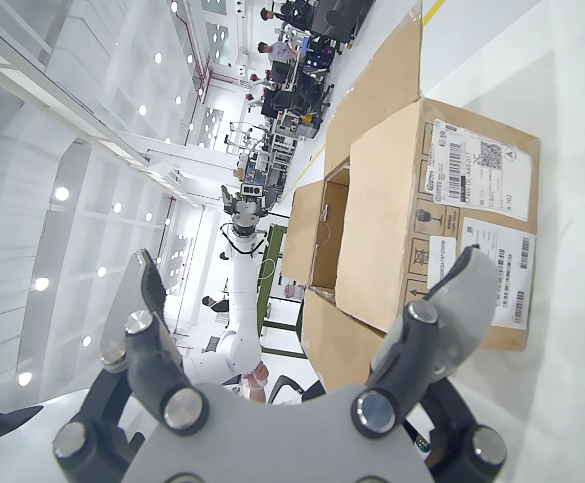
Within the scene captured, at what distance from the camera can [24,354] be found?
13.528 feet

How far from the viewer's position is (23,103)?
333.6 centimetres

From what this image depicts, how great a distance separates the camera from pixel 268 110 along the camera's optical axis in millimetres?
4551

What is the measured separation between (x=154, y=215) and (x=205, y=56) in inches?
175.21

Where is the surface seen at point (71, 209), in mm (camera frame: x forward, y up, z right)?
(4320, 573, -3967)

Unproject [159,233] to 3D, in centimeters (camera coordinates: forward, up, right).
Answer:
(720.9, 24.6, -386.6)

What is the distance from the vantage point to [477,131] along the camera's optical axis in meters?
0.25

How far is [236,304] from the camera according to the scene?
0.71 metres

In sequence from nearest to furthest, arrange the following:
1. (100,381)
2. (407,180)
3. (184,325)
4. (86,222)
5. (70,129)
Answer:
(100,381)
(407,180)
(70,129)
(86,222)
(184,325)

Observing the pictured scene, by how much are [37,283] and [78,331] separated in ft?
4.88

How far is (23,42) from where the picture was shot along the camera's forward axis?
118.43 inches

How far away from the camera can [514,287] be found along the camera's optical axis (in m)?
0.25

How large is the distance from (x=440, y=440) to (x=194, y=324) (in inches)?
300.67

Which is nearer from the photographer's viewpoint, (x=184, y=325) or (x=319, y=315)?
(x=319, y=315)

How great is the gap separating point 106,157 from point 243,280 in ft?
19.60

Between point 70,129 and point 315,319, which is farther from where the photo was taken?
point 70,129

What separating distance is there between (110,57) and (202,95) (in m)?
2.80

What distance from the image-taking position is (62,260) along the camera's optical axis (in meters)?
4.31

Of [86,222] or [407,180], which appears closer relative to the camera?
[407,180]

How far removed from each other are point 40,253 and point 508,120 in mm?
5986

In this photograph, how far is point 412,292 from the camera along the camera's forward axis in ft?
0.76

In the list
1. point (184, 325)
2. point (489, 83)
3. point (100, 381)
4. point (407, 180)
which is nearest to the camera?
point (100, 381)

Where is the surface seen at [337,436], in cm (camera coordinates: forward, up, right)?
(5.5, -4.2, 1.0)
